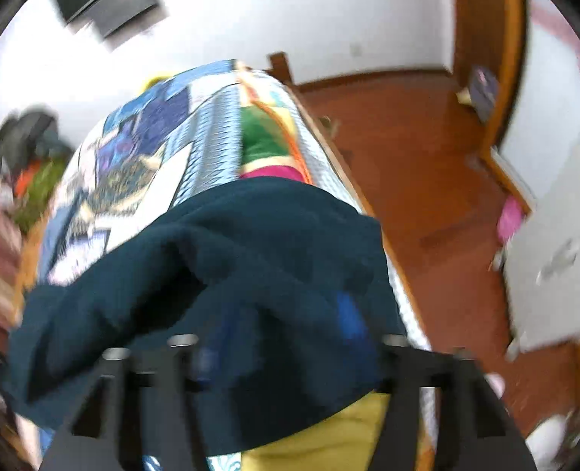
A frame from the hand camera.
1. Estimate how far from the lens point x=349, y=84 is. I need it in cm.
144 cm
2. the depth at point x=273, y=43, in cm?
110 cm
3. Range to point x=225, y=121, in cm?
33 cm
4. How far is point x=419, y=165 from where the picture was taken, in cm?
96 cm
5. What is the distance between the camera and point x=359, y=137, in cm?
114 cm
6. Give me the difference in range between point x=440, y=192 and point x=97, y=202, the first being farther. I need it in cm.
51 cm
